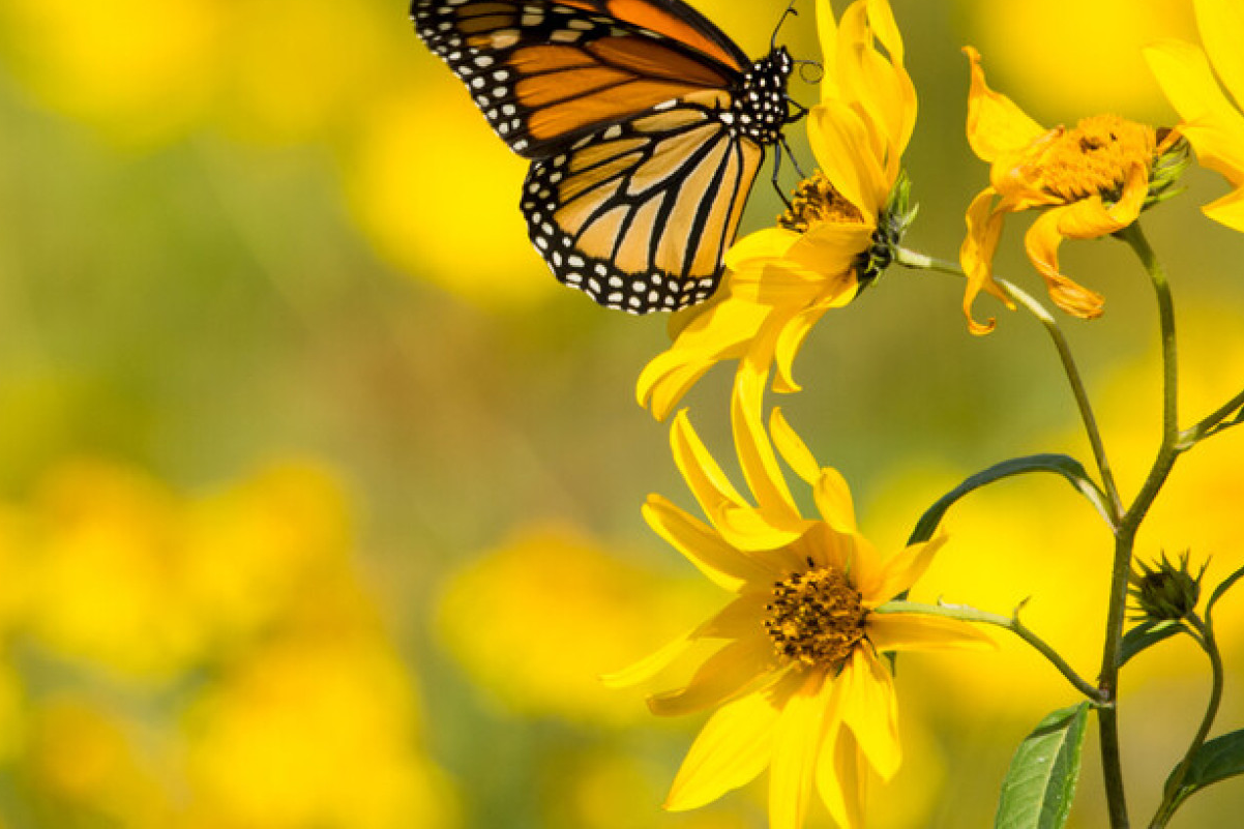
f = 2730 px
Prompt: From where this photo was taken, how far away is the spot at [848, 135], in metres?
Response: The distance from the camera to the spot at [848, 135] comes out to 0.379m.

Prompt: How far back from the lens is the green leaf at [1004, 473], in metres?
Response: The distance from the camera to the green leaf at [1004, 473] is 0.353m.

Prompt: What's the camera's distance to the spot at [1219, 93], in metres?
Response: The spot at [1219, 93] appears at a camera distance of 0.370m.

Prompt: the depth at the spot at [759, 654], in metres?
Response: From the viewpoint of this photo, the spot at [759, 654] is 0.384m away.

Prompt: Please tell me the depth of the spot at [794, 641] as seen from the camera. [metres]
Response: The spot at [794, 641] appears at a camera distance of 0.380m.

